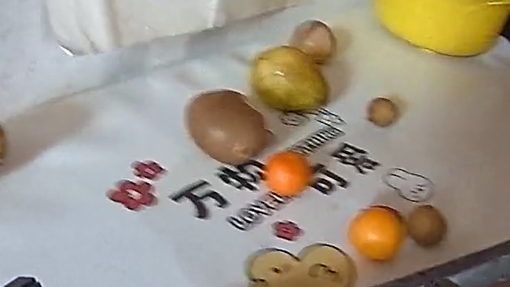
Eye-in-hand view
Moving the yellow bowl at (443, 6) over to the white printed cloth at (70, 226) requires a horizontal shift in the frame to the left.
direction to move the brown kiwi to reach the white printed cloth at (70, 226), left or right: left
Carrying the green-yellow mango to the yellow bowl at (443, 6) means a horizontal move to the right in the frame.
